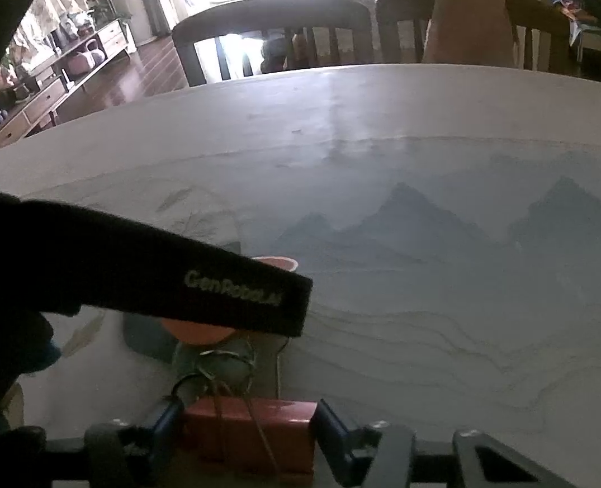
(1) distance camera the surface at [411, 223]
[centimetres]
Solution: About 25.6 centimetres from the camera.
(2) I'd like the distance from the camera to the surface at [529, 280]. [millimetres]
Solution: I'd say 212 millimetres.
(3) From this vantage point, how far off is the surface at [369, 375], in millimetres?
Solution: The surface at [369, 375] sits about 185 millimetres away.
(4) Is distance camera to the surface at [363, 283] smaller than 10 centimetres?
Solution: no
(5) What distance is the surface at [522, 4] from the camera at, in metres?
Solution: It's about 0.706 metres away.
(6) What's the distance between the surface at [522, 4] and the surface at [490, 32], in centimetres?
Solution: The distance is about 11.1 centimetres.
